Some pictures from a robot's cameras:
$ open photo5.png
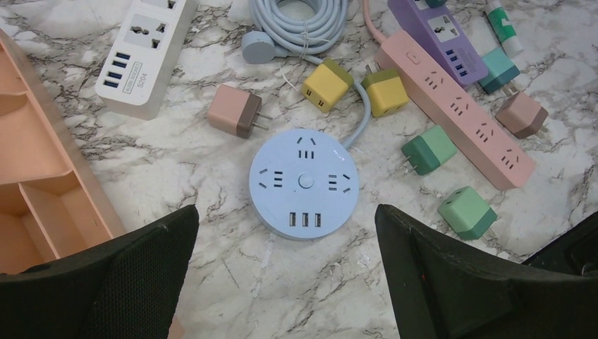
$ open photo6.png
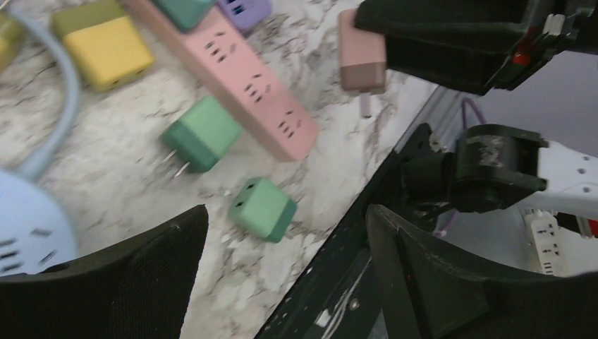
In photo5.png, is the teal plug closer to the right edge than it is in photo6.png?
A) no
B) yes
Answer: B
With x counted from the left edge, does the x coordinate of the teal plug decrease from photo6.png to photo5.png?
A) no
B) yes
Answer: A
